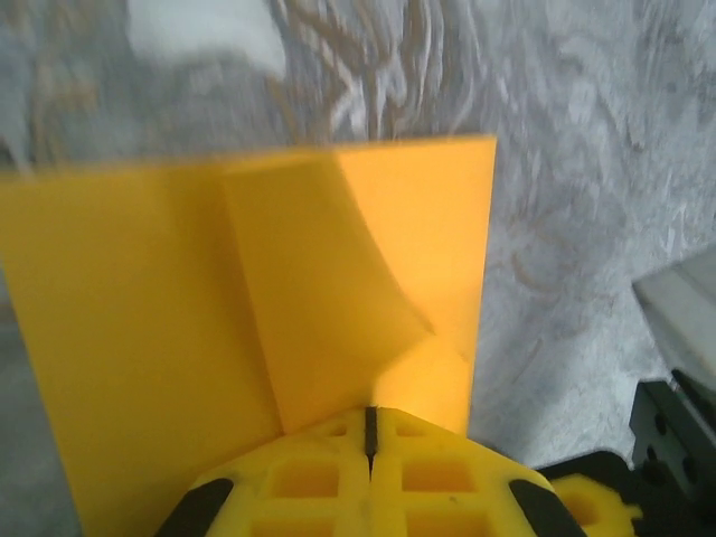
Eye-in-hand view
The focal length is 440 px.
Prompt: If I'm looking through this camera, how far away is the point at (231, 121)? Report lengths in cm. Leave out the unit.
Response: 6.0

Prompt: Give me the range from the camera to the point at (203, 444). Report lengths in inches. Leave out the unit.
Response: 2.6

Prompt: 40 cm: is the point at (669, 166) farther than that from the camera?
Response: No.

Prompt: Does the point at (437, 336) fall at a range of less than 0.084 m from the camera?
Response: No.

